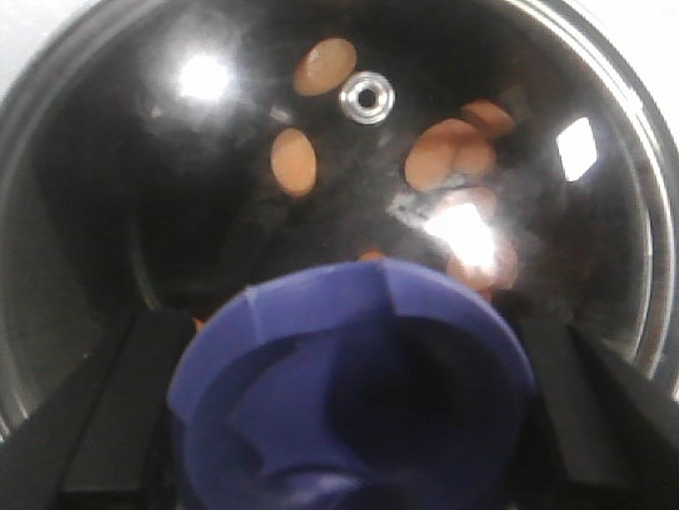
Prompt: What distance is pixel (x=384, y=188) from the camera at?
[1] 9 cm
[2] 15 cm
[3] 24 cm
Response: 3

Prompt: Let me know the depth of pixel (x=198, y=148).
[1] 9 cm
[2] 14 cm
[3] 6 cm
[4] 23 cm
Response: 4

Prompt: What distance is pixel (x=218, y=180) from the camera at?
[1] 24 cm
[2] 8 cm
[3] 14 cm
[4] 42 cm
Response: 1

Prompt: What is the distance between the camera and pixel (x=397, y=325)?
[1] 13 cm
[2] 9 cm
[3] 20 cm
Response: 2

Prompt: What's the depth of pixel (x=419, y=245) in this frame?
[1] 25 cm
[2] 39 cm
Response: 1

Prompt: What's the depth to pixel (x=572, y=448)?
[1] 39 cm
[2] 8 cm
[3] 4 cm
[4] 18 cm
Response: 2

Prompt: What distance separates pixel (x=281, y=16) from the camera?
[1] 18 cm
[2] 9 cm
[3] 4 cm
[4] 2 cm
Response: 1

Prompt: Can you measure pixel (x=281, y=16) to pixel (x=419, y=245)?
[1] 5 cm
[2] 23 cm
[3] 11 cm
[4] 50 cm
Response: 3

